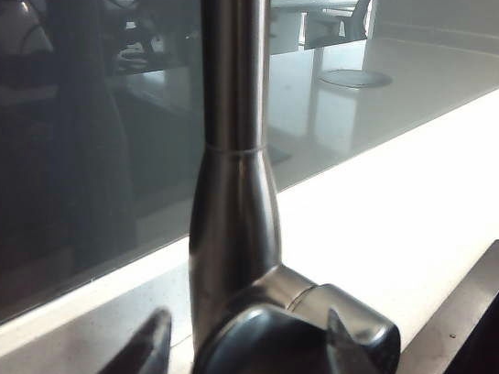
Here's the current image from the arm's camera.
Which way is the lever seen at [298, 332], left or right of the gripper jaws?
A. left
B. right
B
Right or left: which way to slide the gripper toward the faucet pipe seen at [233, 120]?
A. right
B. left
B
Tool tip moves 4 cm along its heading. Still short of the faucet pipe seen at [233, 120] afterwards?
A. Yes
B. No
A
